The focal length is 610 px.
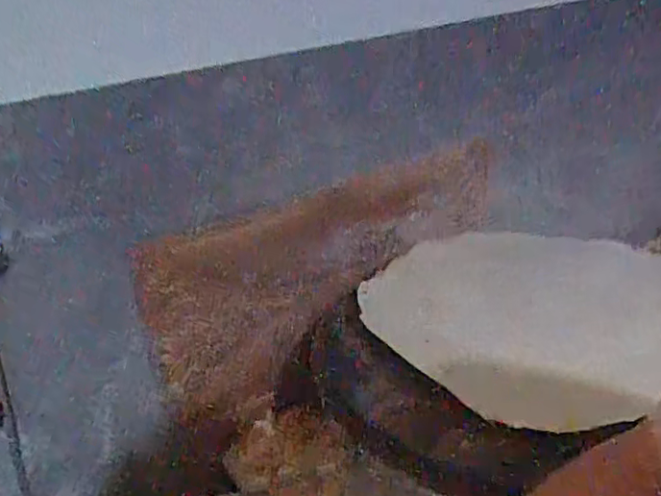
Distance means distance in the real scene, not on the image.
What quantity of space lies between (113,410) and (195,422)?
118mm

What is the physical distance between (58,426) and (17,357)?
12.7cm

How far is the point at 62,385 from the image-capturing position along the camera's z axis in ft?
2.778

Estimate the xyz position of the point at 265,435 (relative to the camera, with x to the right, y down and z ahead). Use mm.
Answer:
(-98, 285, 925)

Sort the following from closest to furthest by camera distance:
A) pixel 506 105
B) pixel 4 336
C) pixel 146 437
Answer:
pixel 506 105
pixel 4 336
pixel 146 437

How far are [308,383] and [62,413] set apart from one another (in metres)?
0.350

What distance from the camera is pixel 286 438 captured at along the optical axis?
92.4 cm

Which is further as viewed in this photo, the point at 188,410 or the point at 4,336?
the point at 188,410

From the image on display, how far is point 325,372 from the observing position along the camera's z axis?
2.913 feet

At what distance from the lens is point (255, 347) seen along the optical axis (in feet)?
2.823

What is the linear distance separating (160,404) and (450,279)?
0.461 meters

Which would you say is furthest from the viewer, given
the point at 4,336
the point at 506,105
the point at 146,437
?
the point at 146,437

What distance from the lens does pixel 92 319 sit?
81.0 cm

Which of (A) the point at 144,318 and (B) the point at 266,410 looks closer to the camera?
(A) the point at 144,318

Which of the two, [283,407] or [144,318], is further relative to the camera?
[283,407]

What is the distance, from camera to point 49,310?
78.9cm

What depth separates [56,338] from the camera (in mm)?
812

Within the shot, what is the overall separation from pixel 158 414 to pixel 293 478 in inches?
8.80

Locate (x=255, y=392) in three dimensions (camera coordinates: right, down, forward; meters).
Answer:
(-0.111, 0.213, 0.898)

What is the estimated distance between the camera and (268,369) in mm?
881

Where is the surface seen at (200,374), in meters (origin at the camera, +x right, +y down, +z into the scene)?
(-0.188, 0.182, 0.879)

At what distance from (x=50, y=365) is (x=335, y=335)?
39.1cm

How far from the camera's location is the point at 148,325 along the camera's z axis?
0.832 m
